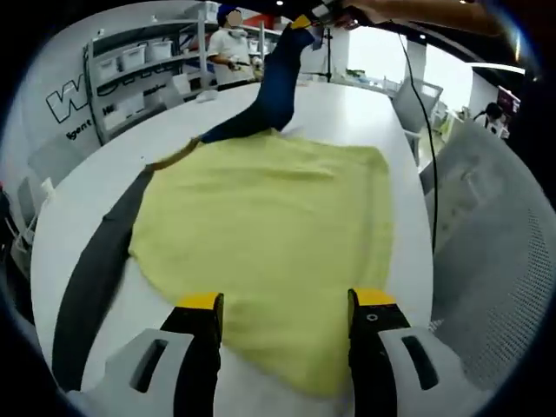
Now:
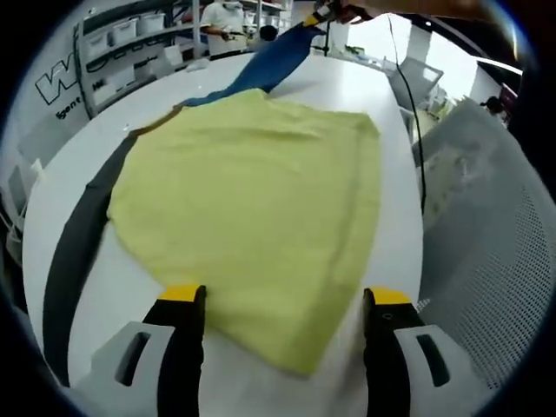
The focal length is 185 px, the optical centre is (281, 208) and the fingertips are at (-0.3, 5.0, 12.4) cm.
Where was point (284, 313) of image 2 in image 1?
[302, 342]
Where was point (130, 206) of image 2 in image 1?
[152, 244]
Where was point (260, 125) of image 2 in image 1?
[275, 166]
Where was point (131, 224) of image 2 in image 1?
[154, 261]
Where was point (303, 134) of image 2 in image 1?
[317, 173]
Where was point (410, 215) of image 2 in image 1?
[421, 245]
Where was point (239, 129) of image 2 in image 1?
[256, 170]
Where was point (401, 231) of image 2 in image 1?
[413, 262]
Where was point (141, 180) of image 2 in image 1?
[161, 218]
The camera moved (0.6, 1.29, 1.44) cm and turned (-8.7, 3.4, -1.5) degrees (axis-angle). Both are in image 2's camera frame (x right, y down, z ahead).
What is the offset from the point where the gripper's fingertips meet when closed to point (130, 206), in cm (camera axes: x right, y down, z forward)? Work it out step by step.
Match in image 1: (152, 244)
Lens distortion: too large to triangulate
Estimated depth ≈ 14.7 cm
Right of the camera ≈ -15.9 cm
Down from the camera ≈ -0.2 cm
From the fingertips = (right, down, depth) − fingertips = (-15.9, -0.2, 14.7) − (-0.3, 5.0, 12.4) = (-15.6, -5.2, 2.3) cm
Is that point where the fingertips would close? no
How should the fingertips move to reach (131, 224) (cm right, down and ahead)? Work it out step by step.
Match in image 1: (154, 261)
Lens distortion: too large to triangulate
Estimated depth ≈ 13.6 cm
Right of the camera ≈ -14.7 cm
Down from the camera ≈ 1.6 cm
From the fingertips = (right, down, depth) − fingertips = (-14.7, 1.6, 13.6) − (-0.3, 5.0, 12.4) = (-14.4, -3.4, 1.2) cm
Is that point where the fingertips would close? no
